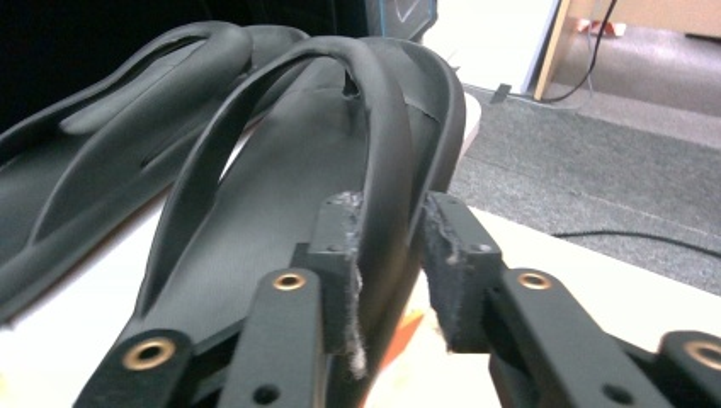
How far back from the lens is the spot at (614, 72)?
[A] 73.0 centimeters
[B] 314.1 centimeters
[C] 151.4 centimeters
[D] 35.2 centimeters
[C]
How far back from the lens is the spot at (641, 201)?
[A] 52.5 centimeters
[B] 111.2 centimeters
[B]
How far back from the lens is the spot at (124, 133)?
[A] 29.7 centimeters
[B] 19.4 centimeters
[B]
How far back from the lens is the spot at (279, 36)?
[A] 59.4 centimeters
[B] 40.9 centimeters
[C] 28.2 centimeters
[C]
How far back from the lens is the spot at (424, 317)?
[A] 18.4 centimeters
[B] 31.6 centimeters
[B]
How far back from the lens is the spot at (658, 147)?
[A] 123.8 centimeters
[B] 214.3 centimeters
[A]
